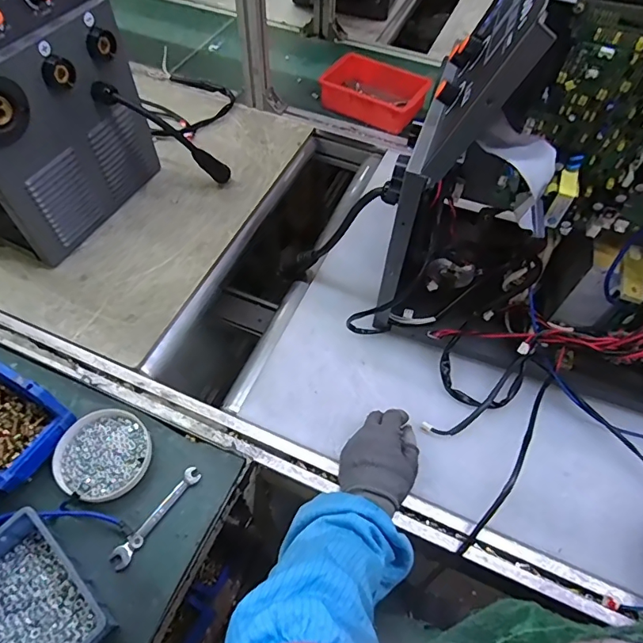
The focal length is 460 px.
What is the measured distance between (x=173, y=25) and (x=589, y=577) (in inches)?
52.82

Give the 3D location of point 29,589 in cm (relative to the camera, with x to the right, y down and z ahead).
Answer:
(-29.4, 27.0, 46.7)

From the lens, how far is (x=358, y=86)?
984mm

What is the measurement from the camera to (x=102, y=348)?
653 mm

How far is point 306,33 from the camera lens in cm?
110.9

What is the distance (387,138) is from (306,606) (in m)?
0.834

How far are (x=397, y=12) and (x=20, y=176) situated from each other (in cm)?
103.9

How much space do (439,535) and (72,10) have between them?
2.561 ft

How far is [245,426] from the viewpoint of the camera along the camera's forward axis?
59.8 cm

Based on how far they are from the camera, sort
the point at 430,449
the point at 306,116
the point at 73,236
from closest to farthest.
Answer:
the point at 430,449, the point at 73,236, the point at 306,116

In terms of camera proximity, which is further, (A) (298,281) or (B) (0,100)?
(A) (298,281)

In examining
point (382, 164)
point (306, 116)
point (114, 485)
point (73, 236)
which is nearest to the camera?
point (114, 485)

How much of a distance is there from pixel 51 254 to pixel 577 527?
80.3cm

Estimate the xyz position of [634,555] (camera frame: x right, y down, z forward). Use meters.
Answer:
(0.349, 0.261, 0.523)

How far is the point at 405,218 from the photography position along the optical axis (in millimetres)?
494

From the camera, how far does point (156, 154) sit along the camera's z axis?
826mm

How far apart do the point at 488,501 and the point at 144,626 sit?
1.291 ft

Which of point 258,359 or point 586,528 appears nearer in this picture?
point 586,528

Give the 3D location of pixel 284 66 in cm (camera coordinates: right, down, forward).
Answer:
(-8.2, -56.6, 102.6)

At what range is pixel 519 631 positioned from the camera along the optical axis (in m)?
0.244

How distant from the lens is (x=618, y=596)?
506mm

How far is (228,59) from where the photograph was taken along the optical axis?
1.020 meters

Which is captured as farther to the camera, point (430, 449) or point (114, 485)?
point (430, 449)
